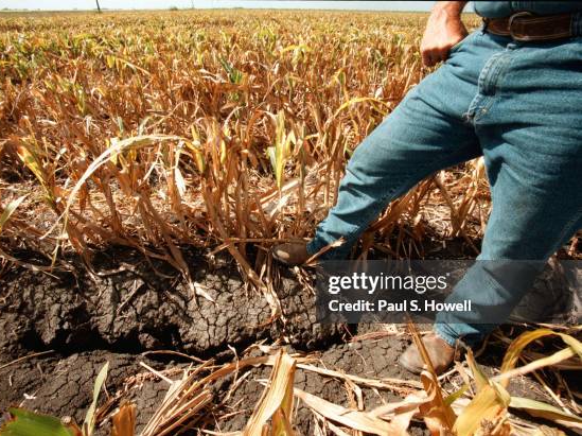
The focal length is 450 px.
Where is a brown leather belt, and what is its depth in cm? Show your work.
Pixel: (531, 27)
Endpoints: (483, 25), (571, 27)
Apparent size = √((571 - 483)² + (27 - 25)²) = 88 px
Physical size ≈ 29.0 cm
Depth = focal length · physical size / apparent size = 450 · 29.0 / 88 = 148.3 cm
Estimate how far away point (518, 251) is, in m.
1.756
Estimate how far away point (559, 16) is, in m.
1.435
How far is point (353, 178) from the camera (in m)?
2.095
